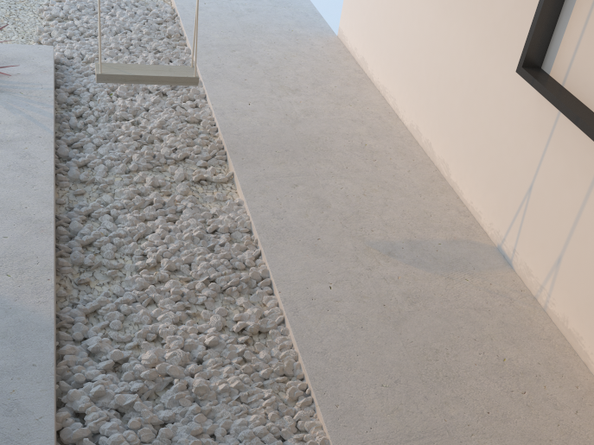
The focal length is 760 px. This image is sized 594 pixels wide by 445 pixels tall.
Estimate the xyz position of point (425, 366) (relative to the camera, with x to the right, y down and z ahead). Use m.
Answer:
(0.46, 0.52, 2.71)

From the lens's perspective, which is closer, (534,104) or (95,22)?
(534,104)

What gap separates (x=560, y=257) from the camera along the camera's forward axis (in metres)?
3.01

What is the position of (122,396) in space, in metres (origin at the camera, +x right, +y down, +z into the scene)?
(-0.55, 0.55, 2.37)

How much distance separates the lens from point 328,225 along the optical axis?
3.42m

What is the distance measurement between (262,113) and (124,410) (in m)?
2.30

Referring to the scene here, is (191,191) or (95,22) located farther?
(95,22)

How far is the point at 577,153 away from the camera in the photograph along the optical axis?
2.93m

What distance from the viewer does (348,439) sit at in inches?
92.8

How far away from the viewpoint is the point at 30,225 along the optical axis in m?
2.99

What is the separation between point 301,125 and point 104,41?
153cm

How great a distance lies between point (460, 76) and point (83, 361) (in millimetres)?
2308

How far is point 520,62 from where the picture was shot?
312 centimetres

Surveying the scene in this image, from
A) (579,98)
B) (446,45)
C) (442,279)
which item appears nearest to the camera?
(579,98)

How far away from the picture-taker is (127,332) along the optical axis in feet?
8.91

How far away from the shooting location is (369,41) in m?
4.96

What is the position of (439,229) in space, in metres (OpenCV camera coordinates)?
(0.65, 0.03, 3.53)

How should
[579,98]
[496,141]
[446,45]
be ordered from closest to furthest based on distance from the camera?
1. [579,98]
2. [496,141]
3. [446,45]

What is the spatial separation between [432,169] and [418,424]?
184 centimetres

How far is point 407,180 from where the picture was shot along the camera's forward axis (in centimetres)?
389

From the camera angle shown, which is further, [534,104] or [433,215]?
[433,215]

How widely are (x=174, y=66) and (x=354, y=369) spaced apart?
5.85 ft

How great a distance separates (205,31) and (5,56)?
4.65 feet
